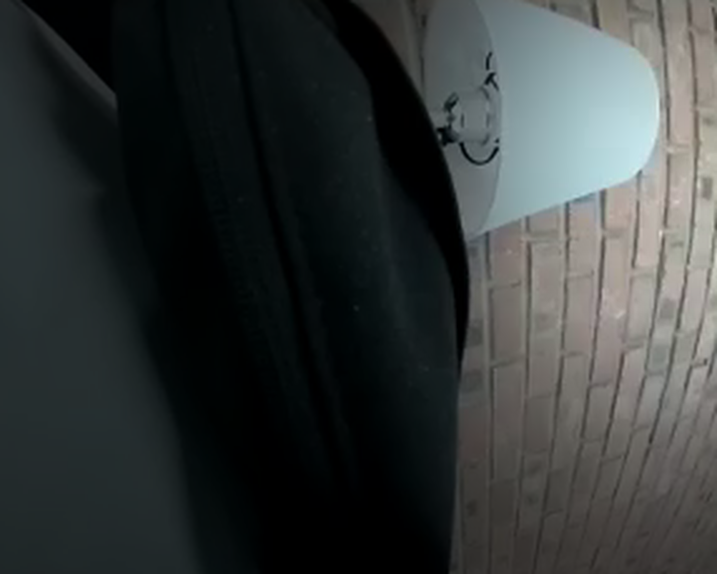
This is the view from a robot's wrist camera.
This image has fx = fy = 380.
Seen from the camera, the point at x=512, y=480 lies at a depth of 58.2 cm.
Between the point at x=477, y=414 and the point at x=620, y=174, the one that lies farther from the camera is the point at x=477, y=414.
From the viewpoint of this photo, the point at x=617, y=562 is 67.8 cm away.
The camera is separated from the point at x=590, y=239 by 49.1 cm.
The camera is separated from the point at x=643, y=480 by 60.8 cm.
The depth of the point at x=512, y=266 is 49.7 cm.
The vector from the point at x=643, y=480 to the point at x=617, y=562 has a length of 32.2 cm.
